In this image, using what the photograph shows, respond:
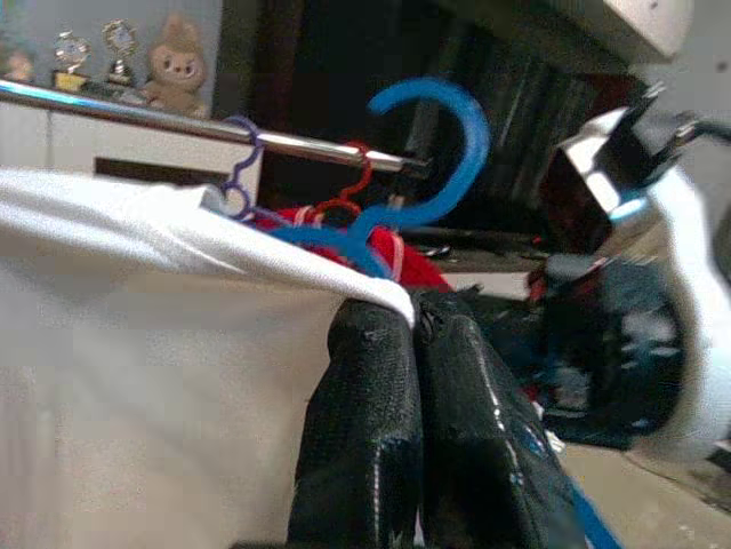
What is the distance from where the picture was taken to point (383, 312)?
0.079 meters

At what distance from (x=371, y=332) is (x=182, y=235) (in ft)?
0.139

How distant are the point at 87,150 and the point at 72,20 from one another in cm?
29.7

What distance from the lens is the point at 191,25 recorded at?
92.1 centimetres

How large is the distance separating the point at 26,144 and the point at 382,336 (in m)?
0.936

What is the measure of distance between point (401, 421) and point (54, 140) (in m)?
0.945

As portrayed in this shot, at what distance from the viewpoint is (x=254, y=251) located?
0.084 m

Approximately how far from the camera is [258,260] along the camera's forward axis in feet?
0.275

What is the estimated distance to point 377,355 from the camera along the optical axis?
0.068 meters

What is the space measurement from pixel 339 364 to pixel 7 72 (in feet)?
3.746

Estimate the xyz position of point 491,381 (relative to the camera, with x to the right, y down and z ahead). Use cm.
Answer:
(1.8, 1.5, 6.5)

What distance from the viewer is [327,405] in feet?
0.208

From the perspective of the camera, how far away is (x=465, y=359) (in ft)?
0.228

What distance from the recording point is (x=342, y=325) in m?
0.076

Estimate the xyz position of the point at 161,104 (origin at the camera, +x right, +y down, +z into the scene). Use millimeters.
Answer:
(-430, -359, 955)

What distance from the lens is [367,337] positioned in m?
0.071

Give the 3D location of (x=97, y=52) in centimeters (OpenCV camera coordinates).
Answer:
(-54.3, -45.2, 91.6)
